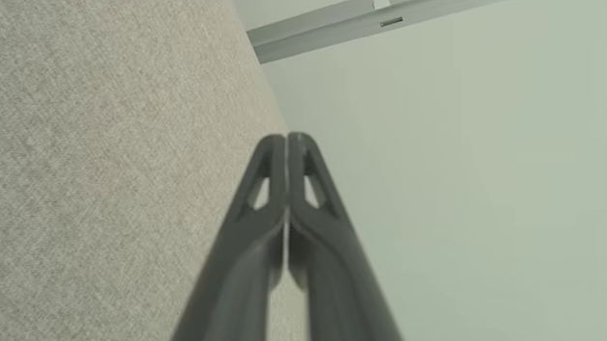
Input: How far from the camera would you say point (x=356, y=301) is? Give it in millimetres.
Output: 65
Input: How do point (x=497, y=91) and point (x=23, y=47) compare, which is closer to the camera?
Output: point (x=23, y=47)
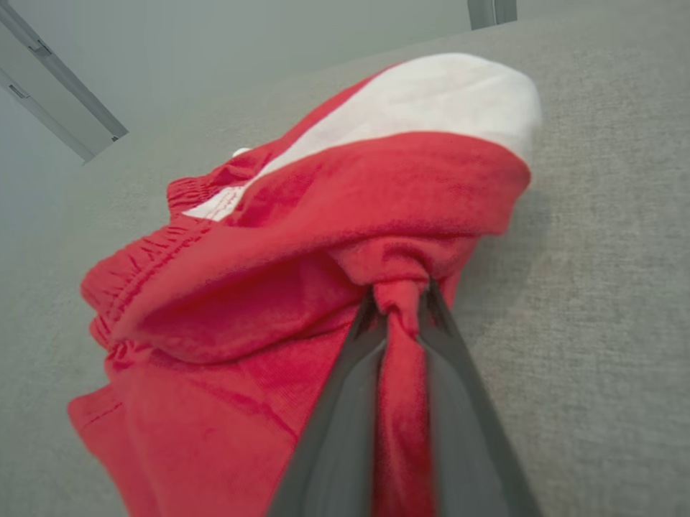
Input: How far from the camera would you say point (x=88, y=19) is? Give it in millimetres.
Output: 792
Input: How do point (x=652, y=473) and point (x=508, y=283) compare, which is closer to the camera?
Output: point (x=652, y=473)
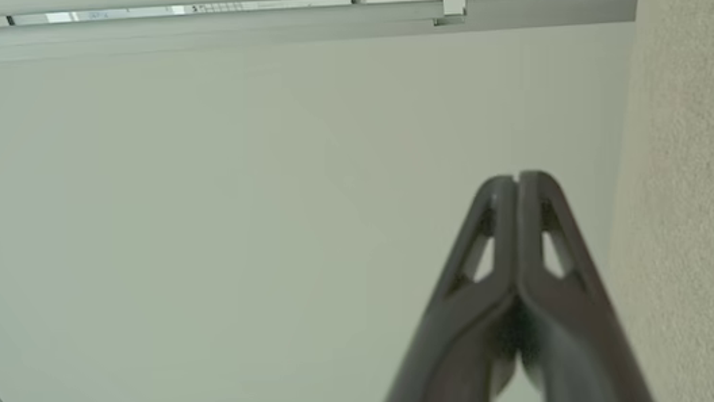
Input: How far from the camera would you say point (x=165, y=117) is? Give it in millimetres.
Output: 856
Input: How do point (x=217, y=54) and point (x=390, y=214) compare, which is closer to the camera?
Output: point (x=217, y=54)
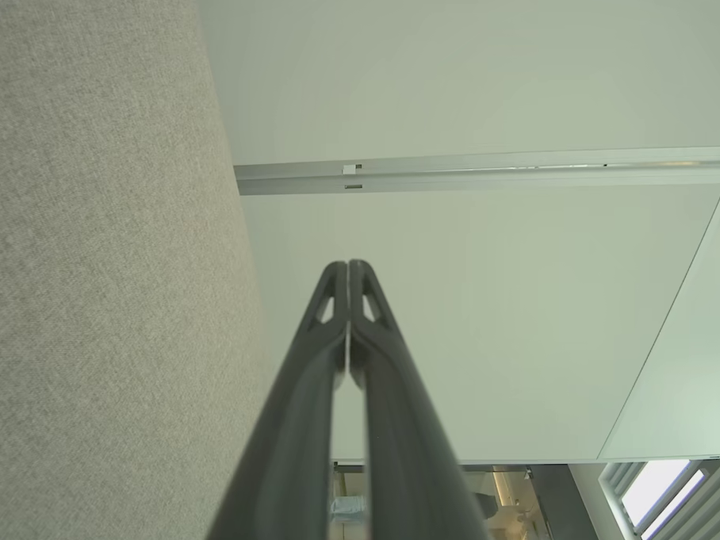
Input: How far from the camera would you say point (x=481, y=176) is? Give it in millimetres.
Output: 740
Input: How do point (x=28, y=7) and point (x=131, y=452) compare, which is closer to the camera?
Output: point (x=28, y=7)
